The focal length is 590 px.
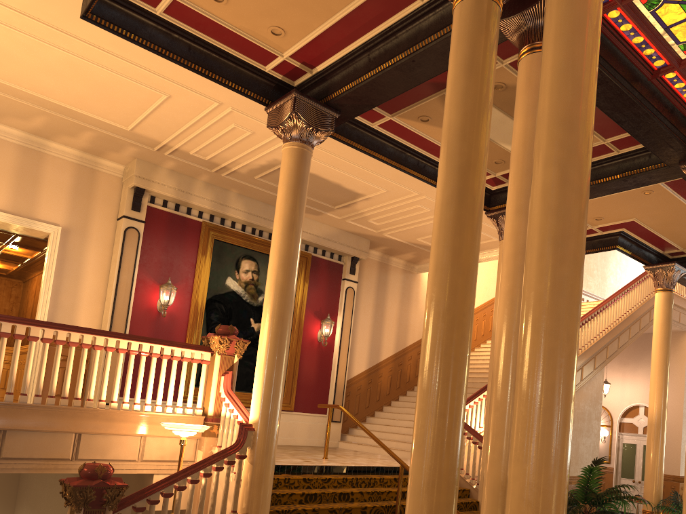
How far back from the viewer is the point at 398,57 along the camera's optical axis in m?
6.48

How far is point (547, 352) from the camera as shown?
324cm

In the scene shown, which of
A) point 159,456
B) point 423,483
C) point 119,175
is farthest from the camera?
point 119,175

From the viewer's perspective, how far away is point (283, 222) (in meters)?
7.10

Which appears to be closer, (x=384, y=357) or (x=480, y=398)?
(x=480, y=398)

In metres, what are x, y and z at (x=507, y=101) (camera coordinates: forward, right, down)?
(7.45, 1.98, -1.86)

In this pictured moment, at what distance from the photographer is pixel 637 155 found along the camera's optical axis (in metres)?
8.15

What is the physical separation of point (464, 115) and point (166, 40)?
401cm

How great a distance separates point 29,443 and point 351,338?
842cm

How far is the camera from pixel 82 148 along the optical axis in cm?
1074

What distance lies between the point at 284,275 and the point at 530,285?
3925 millimetres

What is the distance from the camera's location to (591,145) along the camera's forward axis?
3.63 meters

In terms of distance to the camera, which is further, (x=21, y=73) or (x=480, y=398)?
(x=480, y=398)

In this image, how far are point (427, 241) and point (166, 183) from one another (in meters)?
5.61

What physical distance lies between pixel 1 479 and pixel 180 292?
701cm

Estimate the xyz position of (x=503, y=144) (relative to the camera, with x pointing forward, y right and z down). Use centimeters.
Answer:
(847, 223, -155)

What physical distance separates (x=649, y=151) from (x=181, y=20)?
600 cm

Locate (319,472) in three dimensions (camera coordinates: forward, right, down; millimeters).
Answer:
(8087, -314, 3048)

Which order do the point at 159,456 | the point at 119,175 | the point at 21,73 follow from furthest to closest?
1. the point at 119,175
2. the point at 21,73
3. the point at 159,456

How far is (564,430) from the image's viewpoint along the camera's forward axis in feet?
10.3

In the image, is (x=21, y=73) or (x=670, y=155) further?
(x=21, y=73)

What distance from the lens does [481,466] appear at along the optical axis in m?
8.95

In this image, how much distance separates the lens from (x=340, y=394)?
13056 mm
